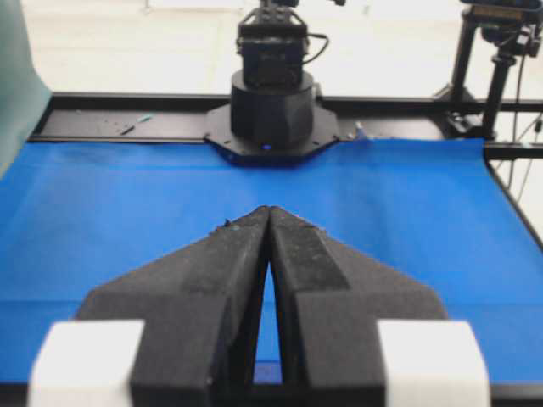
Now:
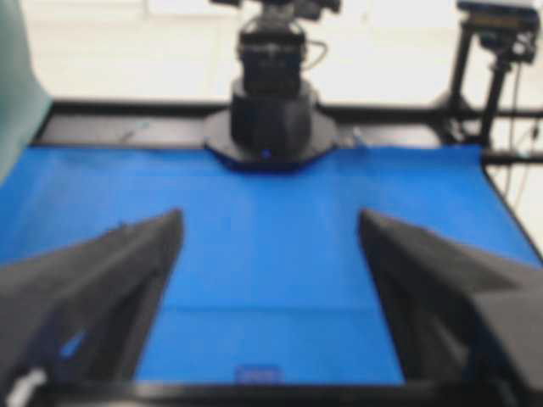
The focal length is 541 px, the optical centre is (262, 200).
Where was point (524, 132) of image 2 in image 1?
[527, 125]
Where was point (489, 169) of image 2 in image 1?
[492, 162]
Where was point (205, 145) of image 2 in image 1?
[206, 139]
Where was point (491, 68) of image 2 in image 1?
[495, 60]
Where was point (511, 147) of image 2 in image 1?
[514, 140]
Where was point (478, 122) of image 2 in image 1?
[481, 115]
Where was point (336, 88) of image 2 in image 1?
[338, 81]
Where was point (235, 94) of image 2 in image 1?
[235, 88]
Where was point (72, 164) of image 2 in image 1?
[72, 159]
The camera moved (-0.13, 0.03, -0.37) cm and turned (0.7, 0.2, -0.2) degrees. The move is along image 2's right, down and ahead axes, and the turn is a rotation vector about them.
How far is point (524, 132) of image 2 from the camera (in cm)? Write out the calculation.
Match in image 1: (527, 125)
Lens distortion: small
Without the rotation = (527, 125) rotated by (-0.7, -0.2, 0.2) degrees = (524, 133)
Parallax in y = 133 - 132 = 1 px, too small to triangulate
Estimated depth ≈ 89.8 cm
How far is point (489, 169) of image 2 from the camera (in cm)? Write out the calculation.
Match in image 1: (492, 162)
Lens distortion: small
Without the rotation = (492, 162) rotated by (-0.7, -0.2, 0.2) degrees = (490, 169)
Parallax in x = 490 - 489 = 1 px, too small to triangulate
Estimated depth ≈ 78.1 cm
